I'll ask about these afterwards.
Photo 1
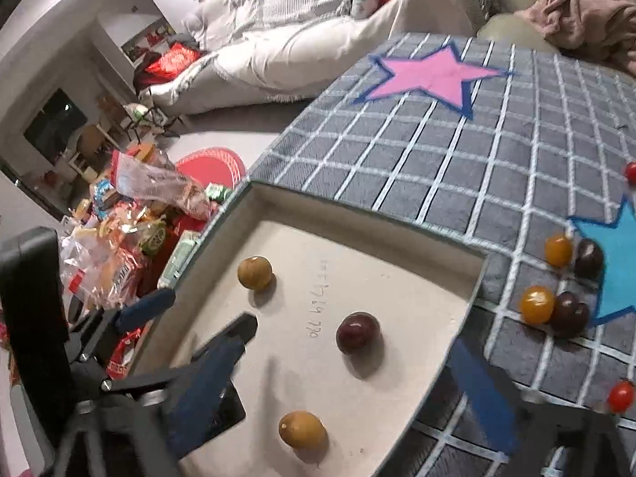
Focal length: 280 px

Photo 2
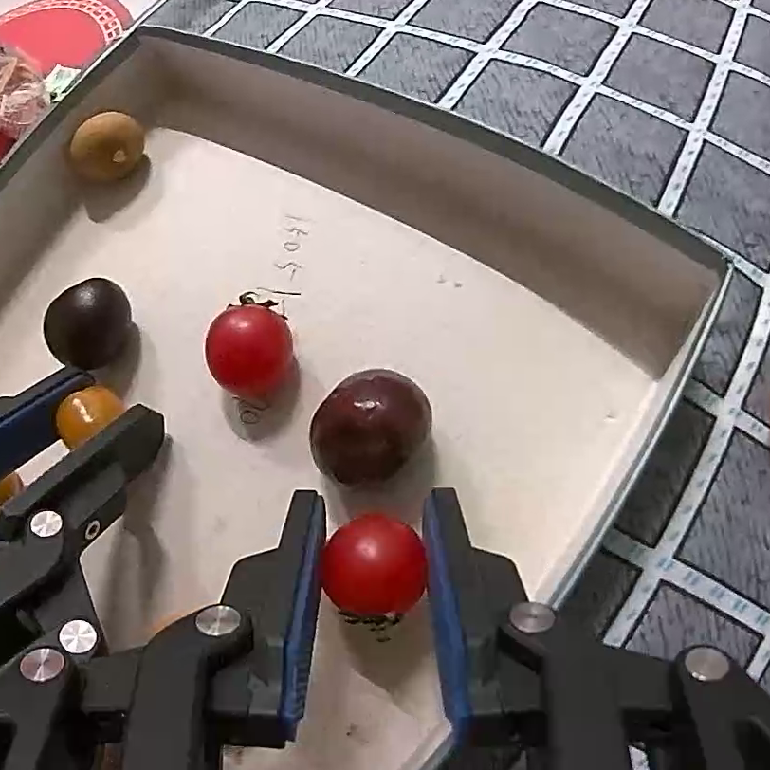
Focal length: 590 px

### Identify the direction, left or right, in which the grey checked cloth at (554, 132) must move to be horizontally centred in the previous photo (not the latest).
Left

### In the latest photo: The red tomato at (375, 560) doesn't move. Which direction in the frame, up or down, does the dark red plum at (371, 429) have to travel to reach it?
Down

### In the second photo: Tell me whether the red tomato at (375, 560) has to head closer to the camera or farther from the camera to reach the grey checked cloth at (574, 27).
Farther

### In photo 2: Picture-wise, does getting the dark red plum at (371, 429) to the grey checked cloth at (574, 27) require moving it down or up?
Up

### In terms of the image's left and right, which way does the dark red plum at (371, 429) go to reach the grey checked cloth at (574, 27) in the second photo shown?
Right

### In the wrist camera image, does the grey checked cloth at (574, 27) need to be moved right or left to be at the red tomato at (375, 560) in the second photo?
Left

